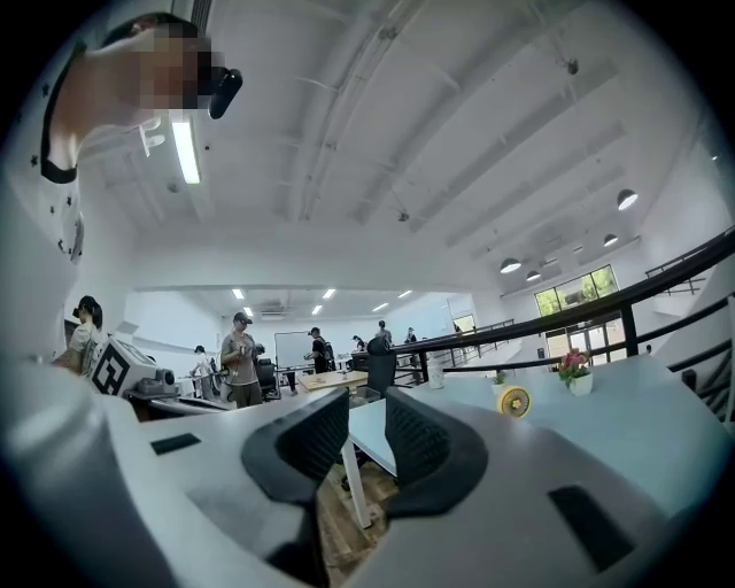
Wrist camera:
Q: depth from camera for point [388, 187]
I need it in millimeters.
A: about 2533 millimeters
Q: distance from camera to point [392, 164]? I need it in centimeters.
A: about 225.8 centimeters
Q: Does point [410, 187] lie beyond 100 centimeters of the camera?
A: yes
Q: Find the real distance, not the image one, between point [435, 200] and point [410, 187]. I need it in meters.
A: about 0.738 meters
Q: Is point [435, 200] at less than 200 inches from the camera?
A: yes
